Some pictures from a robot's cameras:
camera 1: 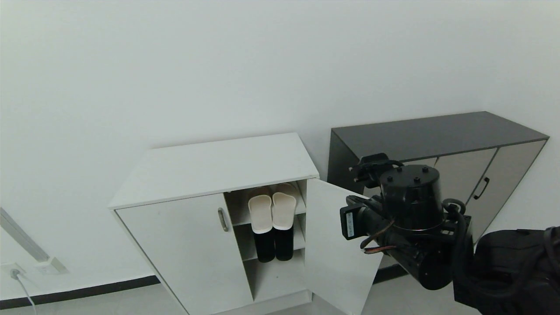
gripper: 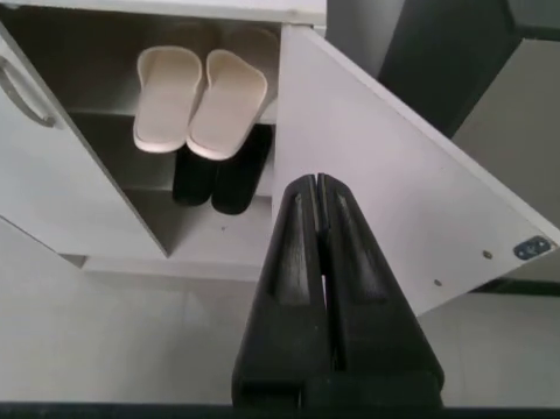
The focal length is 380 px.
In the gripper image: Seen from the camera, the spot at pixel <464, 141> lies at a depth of 468mm.
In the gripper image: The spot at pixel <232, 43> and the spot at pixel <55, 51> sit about 257mm from each other.
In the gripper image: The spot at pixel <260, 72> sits 503mm from the camera.
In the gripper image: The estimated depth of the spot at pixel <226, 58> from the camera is 499mm.
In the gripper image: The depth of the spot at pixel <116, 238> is 846mm.
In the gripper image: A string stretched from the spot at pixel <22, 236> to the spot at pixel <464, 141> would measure 1096mm.
